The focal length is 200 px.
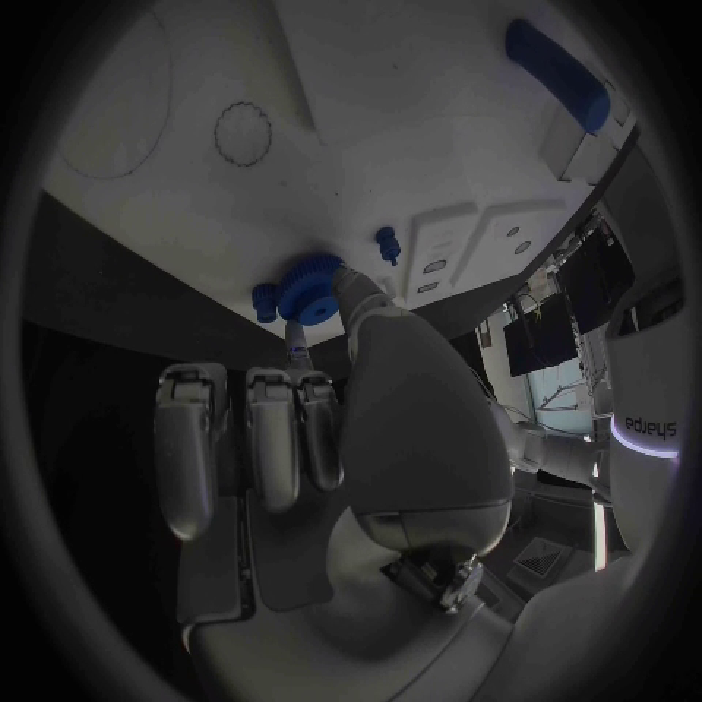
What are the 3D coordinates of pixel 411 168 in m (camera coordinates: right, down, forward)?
(0.035, -0.077, 0.084)

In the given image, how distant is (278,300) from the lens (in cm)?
13.6

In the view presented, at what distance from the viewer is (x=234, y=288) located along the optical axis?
13.3cm

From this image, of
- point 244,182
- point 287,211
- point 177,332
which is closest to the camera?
point 244,182

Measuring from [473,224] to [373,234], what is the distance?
8.1 centimetres

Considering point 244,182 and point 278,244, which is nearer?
point 244,182

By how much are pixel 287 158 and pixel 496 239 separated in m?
0.18

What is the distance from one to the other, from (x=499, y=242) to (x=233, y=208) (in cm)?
21.8

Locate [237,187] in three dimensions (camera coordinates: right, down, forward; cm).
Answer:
(-5.0, -6.1, 7.1)

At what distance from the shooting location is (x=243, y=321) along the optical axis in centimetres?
18.5

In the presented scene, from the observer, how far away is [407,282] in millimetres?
191

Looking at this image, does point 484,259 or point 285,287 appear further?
point 484,259

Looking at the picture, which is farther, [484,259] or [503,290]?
[503,290]

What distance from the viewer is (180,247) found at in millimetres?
83

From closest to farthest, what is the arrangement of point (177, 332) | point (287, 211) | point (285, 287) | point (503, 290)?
point (287, 211) → point (285, 287) → point (177, 332) → point (503, 290)

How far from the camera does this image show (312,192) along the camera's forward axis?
0.09 meters

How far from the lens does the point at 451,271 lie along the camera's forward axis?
7.40 inches

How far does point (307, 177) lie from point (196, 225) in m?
0.06

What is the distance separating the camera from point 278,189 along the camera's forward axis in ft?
0.26

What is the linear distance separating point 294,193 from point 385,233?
0.07 meters

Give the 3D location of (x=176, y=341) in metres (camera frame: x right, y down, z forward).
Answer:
(-0.191, -0.008, 0.172)

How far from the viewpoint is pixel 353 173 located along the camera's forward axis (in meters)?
0.08

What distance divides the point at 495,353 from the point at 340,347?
351.8cm
